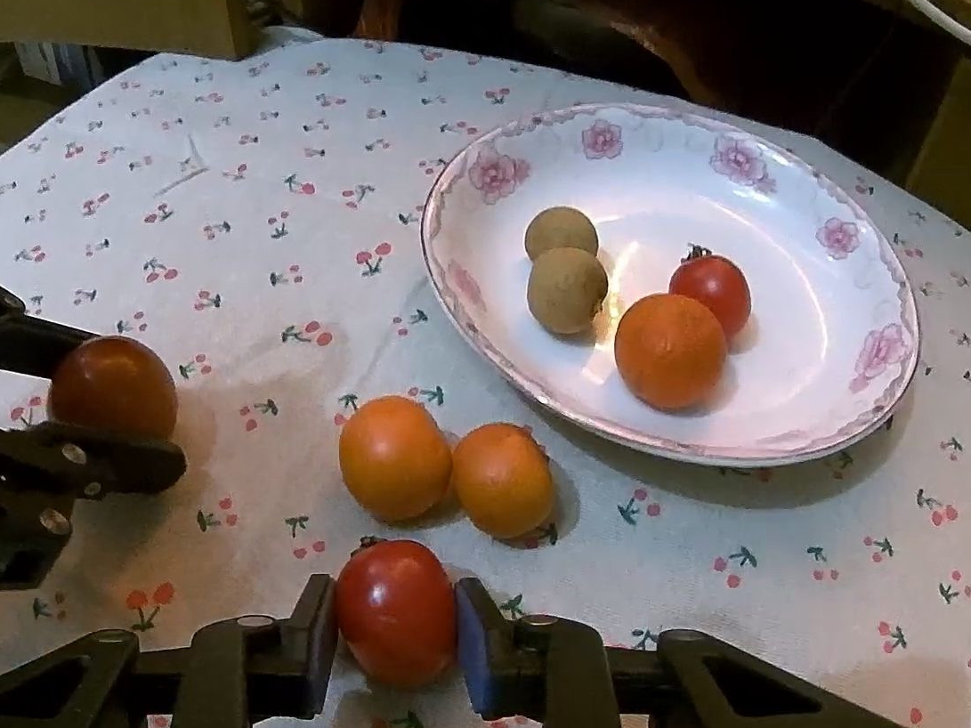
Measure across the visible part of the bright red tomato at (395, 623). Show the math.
Physical span ≈ 3.2 cm
Opposite edges: (392, 540), (398, 689)
Apparent span = √((398 - 392)² + (689 - 540)²) = 149 px
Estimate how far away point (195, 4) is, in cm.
35.1
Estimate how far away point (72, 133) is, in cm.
33.5
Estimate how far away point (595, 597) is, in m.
0.170
